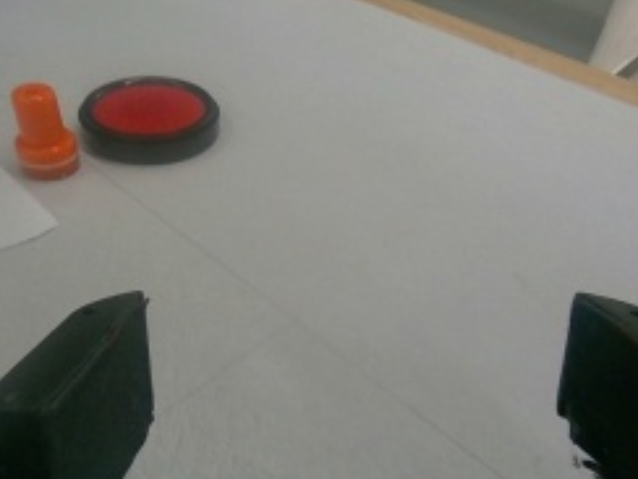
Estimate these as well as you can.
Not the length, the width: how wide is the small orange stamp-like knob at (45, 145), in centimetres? 1.9
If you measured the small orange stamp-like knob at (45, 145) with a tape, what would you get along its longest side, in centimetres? 4.0
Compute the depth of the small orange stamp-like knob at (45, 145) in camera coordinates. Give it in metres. 0.250
